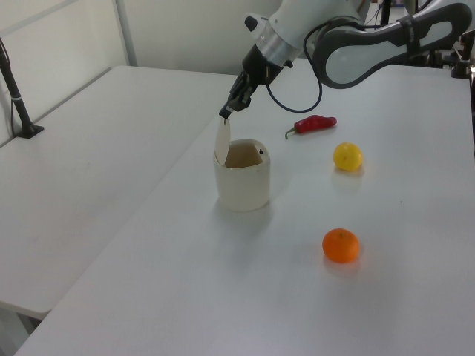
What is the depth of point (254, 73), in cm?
88.9
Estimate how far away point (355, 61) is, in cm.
75.2
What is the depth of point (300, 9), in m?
0.80
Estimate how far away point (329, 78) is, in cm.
77.9
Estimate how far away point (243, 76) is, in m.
0.94
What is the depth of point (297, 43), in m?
0.84
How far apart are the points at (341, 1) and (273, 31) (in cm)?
12.8
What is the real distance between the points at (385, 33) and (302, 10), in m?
0.15
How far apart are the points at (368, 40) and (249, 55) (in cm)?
24.5
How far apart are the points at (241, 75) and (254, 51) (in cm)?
7.6
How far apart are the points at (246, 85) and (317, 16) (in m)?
0.19
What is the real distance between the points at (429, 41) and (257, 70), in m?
0.31
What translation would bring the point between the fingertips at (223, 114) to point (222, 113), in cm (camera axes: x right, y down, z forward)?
-0.1, -0.1, -1.6
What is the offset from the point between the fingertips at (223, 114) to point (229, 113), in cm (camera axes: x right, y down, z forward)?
1.5, 0.0, -2.1
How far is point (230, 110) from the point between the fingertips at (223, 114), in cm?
3.1
